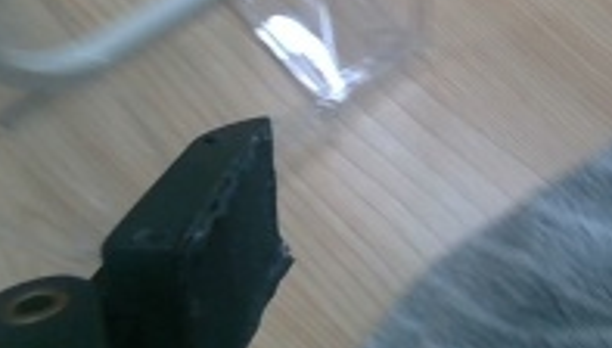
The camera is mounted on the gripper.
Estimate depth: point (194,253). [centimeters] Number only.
7.2
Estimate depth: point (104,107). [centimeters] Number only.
27.0
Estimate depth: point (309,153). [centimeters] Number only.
24.8
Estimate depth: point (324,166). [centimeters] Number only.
24.4
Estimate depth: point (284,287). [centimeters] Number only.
23.0
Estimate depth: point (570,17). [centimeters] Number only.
25.1
